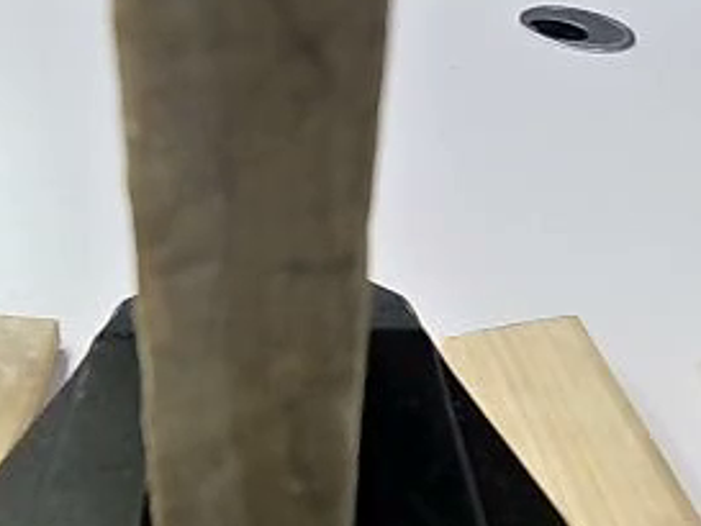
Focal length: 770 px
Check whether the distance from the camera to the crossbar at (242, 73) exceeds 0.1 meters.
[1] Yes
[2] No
[2]
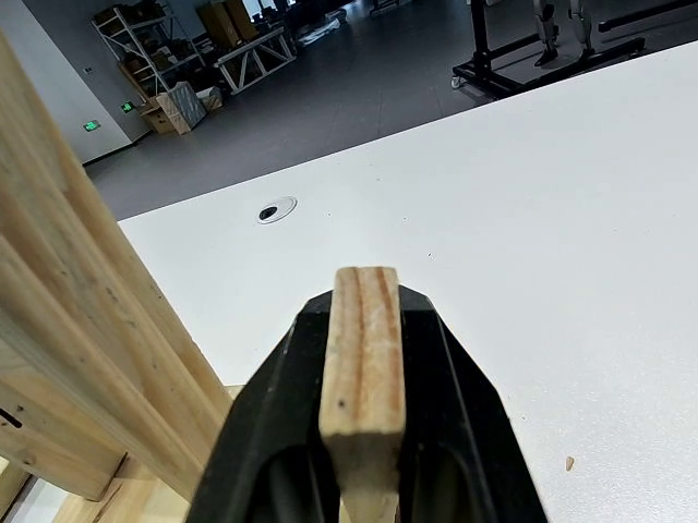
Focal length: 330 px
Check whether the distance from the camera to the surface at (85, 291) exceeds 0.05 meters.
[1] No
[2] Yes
[2]
